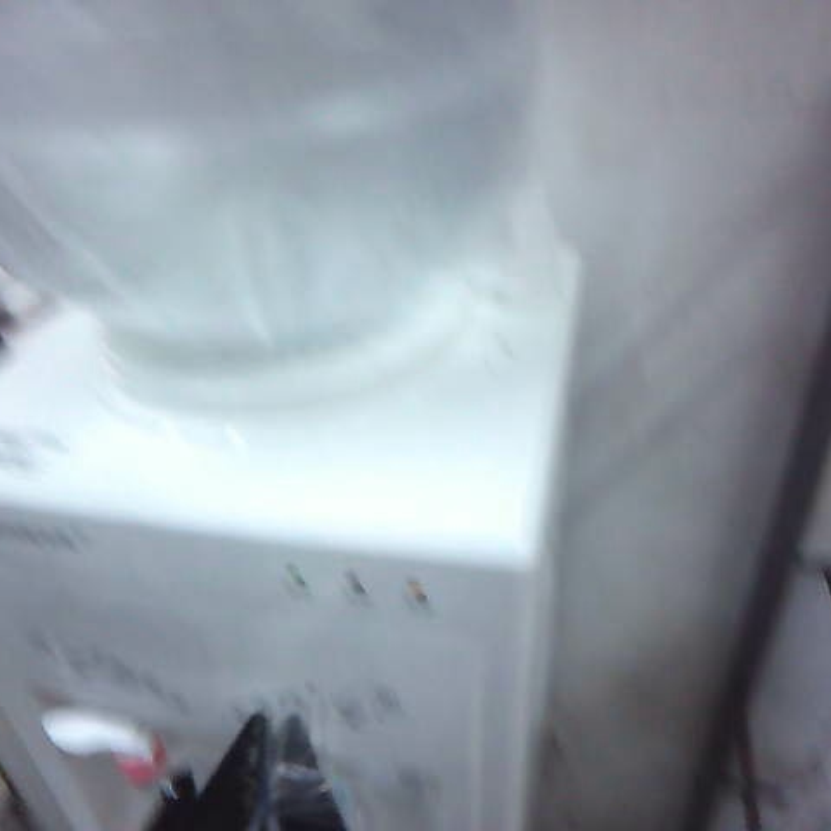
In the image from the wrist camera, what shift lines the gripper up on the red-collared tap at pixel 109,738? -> 117 millimetres to the left, 279 millimetres down
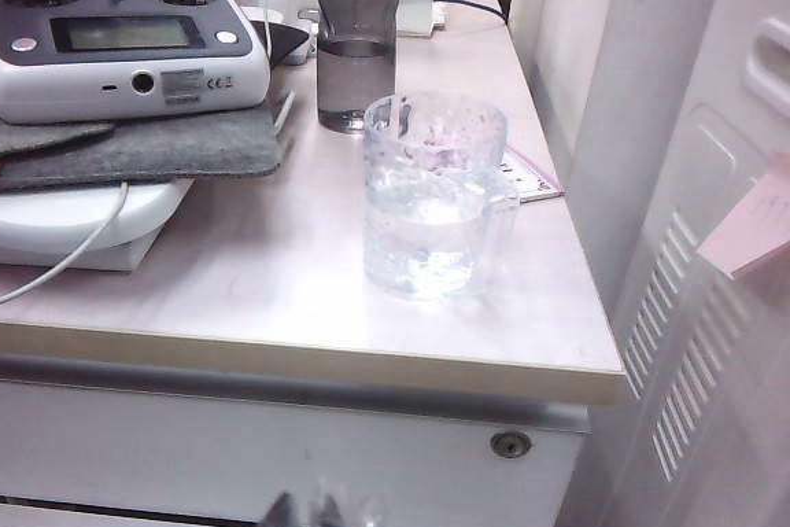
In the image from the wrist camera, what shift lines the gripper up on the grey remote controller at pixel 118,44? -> 144 millimetres to the left, 11 millimetres up
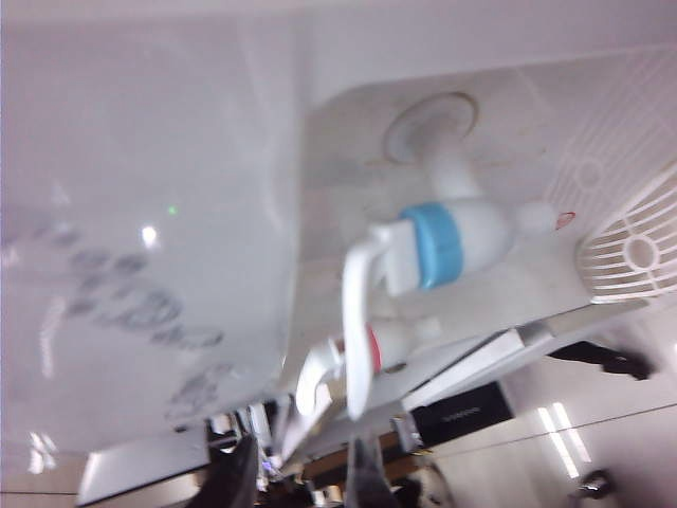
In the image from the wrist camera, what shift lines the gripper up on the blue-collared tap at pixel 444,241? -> 35 millimetres to the right, 16 millimetres up
